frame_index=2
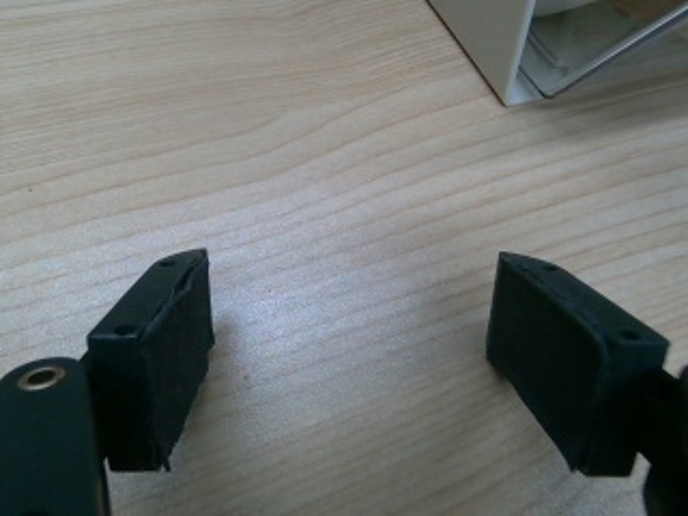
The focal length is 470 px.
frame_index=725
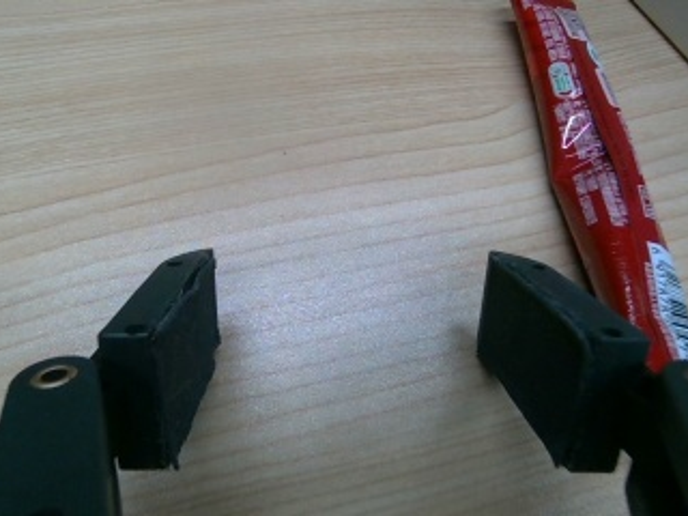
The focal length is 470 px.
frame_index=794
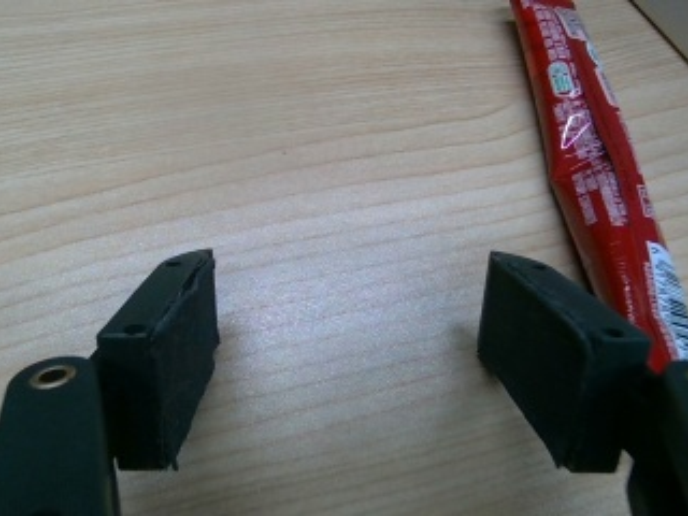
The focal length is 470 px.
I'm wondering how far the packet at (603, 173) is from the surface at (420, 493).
The vector from the surface at (420, 493) to the packet at (603, 173) has a length of 3.6 inches.
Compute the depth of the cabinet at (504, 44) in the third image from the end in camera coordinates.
Seen from the camera, the cabinet at (504, 44) in the third image from the end lies at a depth of 5.6 inches.
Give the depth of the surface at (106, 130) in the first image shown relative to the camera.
The z-distance from the camera to the surface at (106, 130) in the first image shown is 5.3 inches.
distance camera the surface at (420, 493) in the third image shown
The surface at (420, 493) in the third image shown lies at roughly 3.8 inches from the camera.
